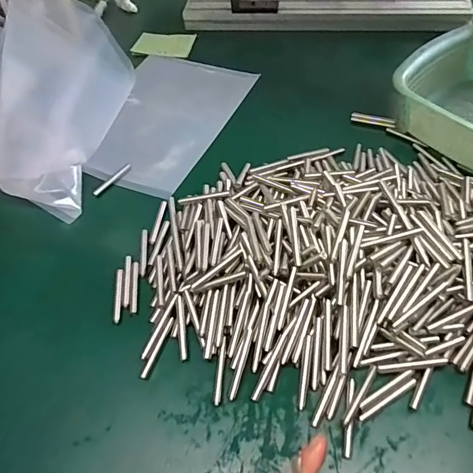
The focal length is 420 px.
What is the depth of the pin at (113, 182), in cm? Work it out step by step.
Edges: (93, 195), (131, 166)
Physical span ≈ 5.9 cm
Span in the image = √((131 - 93)² + (195 - 166)²) = 48 px
Depth = focal length · physical span / span in the image = 420 · 5.9 / 48 = 51.6 cm
